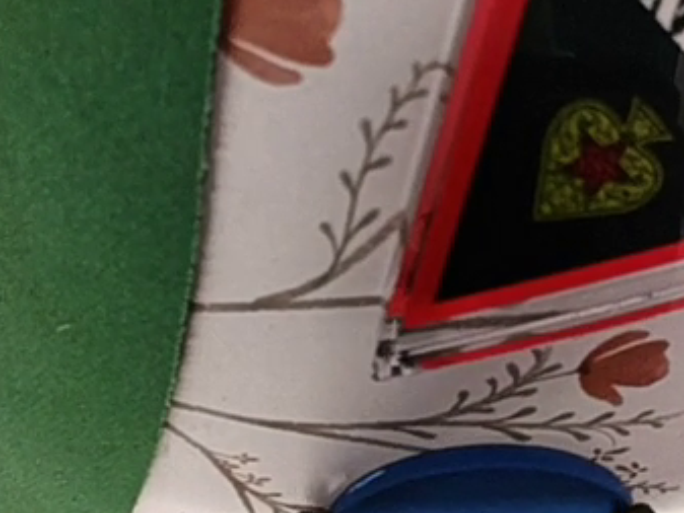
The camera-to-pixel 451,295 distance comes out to 0.069 m.
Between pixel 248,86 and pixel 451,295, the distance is 0.028 m.
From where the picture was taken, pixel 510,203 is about 0.062 m away.
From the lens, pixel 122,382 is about 0.084 m away.
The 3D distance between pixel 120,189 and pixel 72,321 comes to 0.021 m.
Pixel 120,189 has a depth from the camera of 0.068 m.
